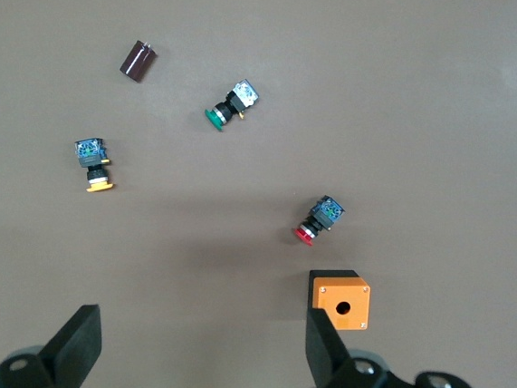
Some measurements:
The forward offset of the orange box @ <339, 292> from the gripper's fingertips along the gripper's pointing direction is 34.2 cm.
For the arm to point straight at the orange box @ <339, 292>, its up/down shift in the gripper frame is 13.7 cm down.
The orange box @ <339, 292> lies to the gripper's right.
